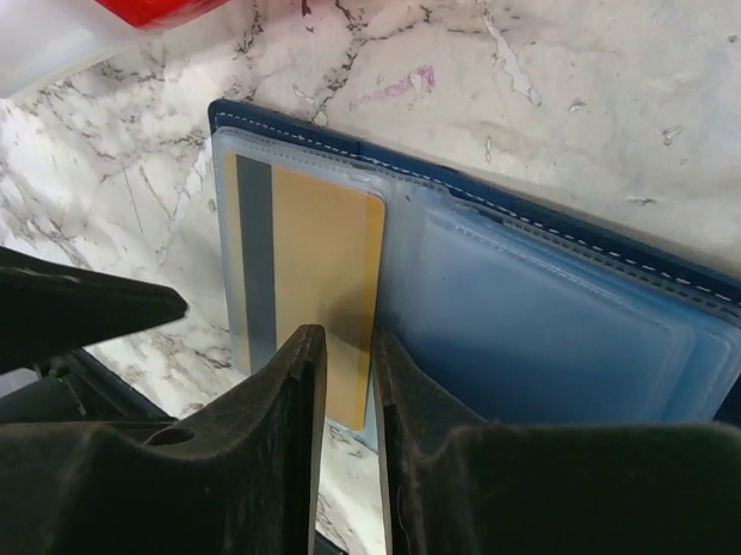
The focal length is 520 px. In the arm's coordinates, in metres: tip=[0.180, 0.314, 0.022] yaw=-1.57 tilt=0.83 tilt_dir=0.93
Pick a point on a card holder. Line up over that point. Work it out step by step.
Card holder: pixel (576, 327)
Where the gripper would land: (355, 333)
Error right in the image ~ 0.062 m
Error up in the image ~ 0.026 m
Image right, in the arm's axes = (cos(yaw), sin(yaw)) = (cos(-1.57), sin(-1.57)) = (0.001, -1.000)
Image up, in the arm's axes = (-sin(yaw), cos(yaw)) = (1.000, 0.001)
Move = error right * image right + error up * image up = 0.062 * (0.001, -1.000) + 0.026 * (1.000, 0.001) = (0.026, -0.062) m
New position = tip + move = (0.180, 0.314) + (0.026, -0.062) = (0.206, 0.252) m
Distance to move = sqrt(0.026**2 + (-0.062)**2) = 0.067 m
Lined up before the move (within 0.02 m)? 0.067 >= 0.02, so no
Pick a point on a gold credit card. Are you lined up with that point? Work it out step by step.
Gold credit card: pixel (302, 221)
Where the gripper would land: (355, 333)
Error right in the image ~ -0.017 m
Error up in the image ~ 0.031 m
Image right, in the arm's axes = (cos(yaw), sin(yaw)) = (cos(-1.57), sin(-1.57)) = (0.001, -1.000)
Image up, in the arm's axes = (-sin(yaw), cos(yaw)) = (1.000, 0.001)
Move = error right * image right + error up * image up = -0.017 * (0.001, -1.000) + 0.031 * (1.000, 0.001) = (0.031, 0.017) m
New position = tip + move = (0.180, 0.314) + (0.031, 0.017) = (0.211, 0.331) m
Distance to move = sqrt(0.031**2 + 0.017**2) = 0.035 m
Lined up (within 0.02 m)? 0.035 >= 0.02, so no
